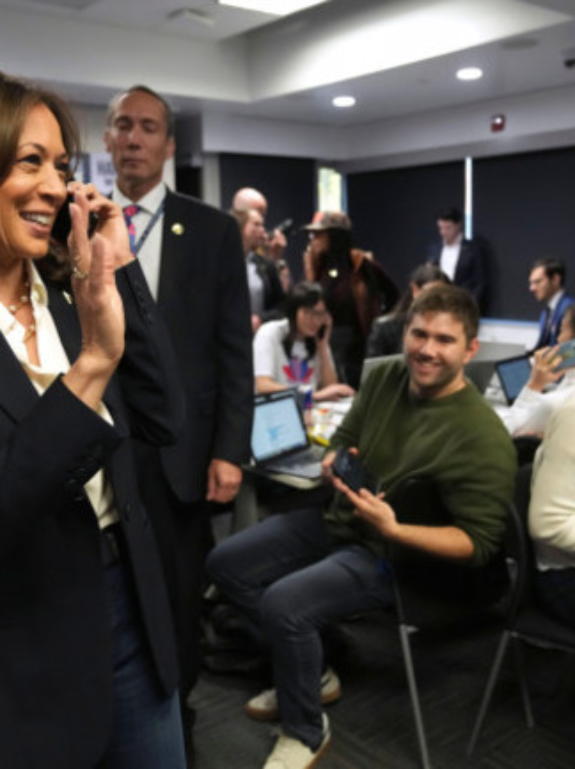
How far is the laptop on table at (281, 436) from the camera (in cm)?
285.7
